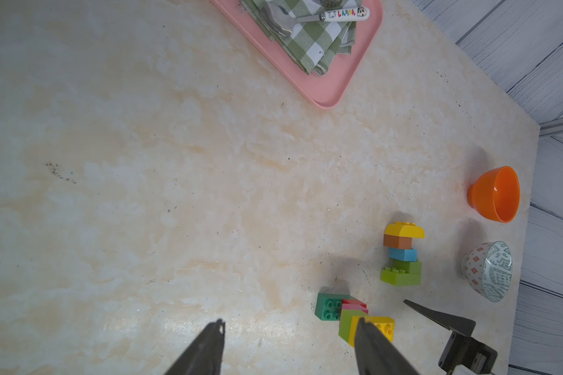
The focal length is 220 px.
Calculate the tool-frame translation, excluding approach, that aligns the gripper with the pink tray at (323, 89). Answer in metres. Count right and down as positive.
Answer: (0.058, -0.086)
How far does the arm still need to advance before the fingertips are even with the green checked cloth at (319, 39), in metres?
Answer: 0.305
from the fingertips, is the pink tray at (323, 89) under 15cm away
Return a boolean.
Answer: false
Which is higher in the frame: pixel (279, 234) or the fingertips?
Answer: pixel (279, 234)
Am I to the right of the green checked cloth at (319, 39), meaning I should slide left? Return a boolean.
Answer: false
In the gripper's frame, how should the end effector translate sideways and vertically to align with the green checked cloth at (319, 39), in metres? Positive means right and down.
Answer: (0.048, -0.145)
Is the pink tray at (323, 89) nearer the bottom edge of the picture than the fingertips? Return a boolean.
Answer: false
